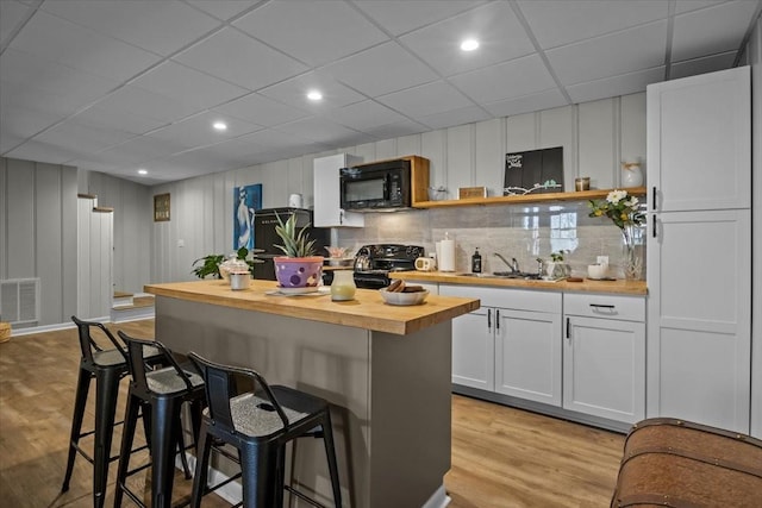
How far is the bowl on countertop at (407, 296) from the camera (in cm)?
161.0
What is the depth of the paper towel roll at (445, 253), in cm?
392.8
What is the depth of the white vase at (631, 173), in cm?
305.3
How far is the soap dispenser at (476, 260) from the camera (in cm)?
382.0
